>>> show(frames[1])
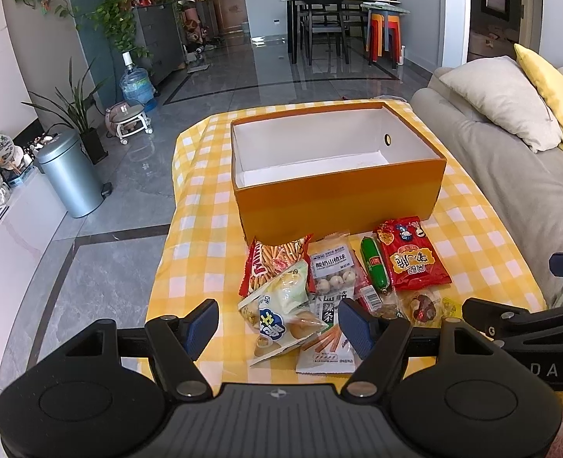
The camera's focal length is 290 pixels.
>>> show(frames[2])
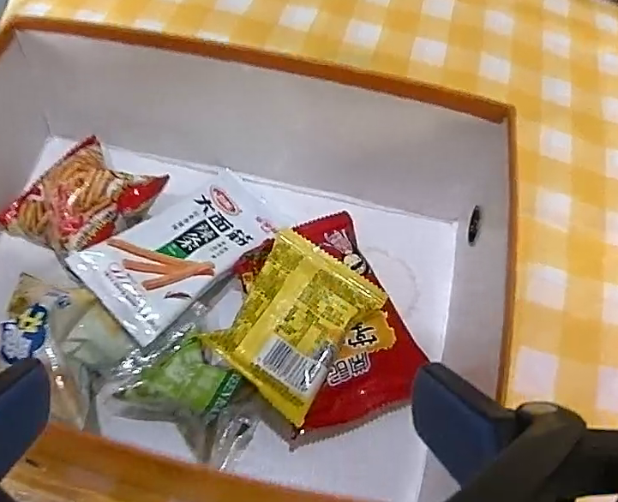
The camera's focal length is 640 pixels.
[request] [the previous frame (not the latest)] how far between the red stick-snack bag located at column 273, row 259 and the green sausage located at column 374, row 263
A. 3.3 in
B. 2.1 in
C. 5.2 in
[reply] C
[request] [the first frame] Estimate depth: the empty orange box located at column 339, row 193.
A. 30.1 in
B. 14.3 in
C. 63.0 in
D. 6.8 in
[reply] B
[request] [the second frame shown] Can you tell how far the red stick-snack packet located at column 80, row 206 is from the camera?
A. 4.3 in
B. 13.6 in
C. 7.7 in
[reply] B
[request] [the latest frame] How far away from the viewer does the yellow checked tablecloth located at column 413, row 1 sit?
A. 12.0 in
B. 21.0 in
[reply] B
